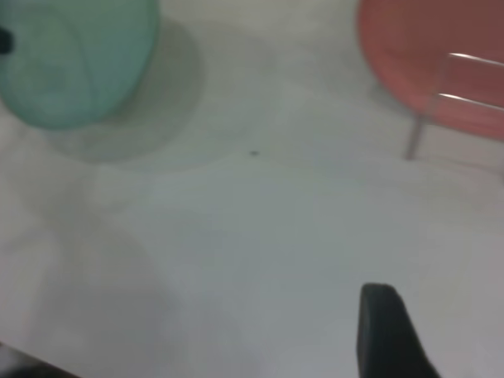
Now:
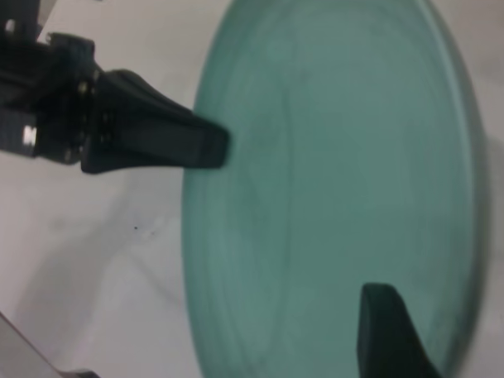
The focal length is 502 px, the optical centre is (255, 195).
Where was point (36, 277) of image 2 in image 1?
out of view
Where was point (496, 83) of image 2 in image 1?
[301, 86]
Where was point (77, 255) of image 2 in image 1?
out of view
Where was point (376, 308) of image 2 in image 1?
on the gripper
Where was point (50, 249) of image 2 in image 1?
out of view
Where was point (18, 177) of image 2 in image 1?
out of view
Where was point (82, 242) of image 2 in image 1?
out of view
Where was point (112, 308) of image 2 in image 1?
out of view
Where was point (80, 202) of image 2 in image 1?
out of view
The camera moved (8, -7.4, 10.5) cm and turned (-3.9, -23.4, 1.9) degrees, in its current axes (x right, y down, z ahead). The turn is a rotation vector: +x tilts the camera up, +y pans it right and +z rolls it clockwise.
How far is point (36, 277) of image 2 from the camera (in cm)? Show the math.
Match in image 1: out of view, so can't triangulate
Depth by eye ≈ 57.8 cm
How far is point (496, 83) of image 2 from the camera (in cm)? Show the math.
Match in image 1: (301, 86)
Lens distortion: small
Corrected for the turn = (301, 86) rotated by (3.9, 23.4, -1.9) degrees = (527, 26)
Disparity in y = 26 − 83 = -57 px
Pixels from centre = 26 − 195 = -169 px
Depth = (focal length × move down − pixels from centre × move ahead) ÷ disparity = (502 × (-7.4) − (-169) × 10.5) ÷ (-57) = (-3714.8 − (-1774.5)) ÷ (-57) = -1940.3 ÷ (-57) = 34.0 cm
